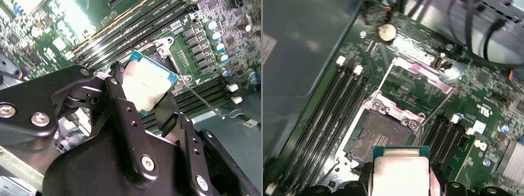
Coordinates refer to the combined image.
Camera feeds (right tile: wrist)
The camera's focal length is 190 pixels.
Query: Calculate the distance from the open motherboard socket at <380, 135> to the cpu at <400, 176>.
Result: About 7.4cm.
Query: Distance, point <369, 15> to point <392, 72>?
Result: About 7.1cm.
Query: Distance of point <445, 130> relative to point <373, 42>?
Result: About 12.9cm.
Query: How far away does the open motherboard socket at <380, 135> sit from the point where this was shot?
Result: About 21.6cm.
